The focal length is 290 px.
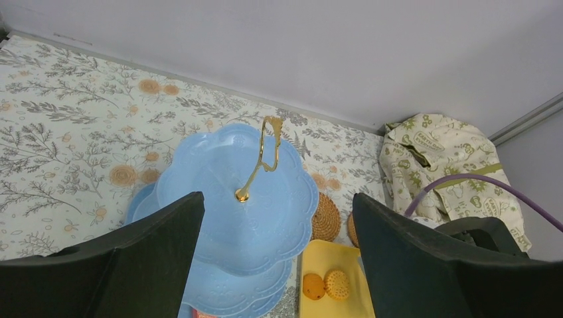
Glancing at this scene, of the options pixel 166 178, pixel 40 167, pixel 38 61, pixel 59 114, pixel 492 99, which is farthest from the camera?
pixel 492 99

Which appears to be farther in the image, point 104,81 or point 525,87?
point 525,87

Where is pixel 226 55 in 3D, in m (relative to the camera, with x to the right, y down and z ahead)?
(-0.114, -0.218, 0.580)

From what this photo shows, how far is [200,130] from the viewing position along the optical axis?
0.55 m

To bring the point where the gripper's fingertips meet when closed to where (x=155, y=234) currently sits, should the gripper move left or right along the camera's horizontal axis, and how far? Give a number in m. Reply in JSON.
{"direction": "left", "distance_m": 0.039}

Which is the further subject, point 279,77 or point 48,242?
point 279,77

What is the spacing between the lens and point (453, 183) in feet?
2.21

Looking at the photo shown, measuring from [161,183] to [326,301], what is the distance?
351 millimetres

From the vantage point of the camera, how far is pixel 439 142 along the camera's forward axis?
2.338 feet

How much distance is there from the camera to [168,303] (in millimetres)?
104

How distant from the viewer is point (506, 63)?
611 mm

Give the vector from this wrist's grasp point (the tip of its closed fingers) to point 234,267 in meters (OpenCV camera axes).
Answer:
(-0.040, 0.073, 0.096)

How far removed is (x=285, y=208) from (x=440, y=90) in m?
0.57

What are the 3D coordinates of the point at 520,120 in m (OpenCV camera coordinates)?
(0.642, -0.111, 0.760)

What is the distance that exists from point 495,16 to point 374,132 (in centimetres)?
34.6

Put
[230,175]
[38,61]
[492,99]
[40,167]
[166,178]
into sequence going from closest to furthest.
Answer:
[166,178], [230,175], [40,167], [38,61], [492,99]

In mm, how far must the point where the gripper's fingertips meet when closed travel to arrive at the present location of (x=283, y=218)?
145

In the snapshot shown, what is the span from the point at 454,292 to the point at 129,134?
1.745 feet

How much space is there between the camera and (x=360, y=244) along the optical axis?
135mm

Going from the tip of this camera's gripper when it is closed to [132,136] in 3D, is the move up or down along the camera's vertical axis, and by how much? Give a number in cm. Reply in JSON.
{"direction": "up", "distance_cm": 6.3}

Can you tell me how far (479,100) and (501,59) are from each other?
12.5 centimetres

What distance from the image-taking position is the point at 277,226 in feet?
0.93

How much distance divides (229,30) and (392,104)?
0.43 m

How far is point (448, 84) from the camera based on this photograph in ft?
2.16

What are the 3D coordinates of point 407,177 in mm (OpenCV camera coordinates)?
(282, 34, 642)

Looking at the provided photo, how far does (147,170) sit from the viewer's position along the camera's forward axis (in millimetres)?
471

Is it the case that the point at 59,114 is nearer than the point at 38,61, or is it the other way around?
the point at 59,114
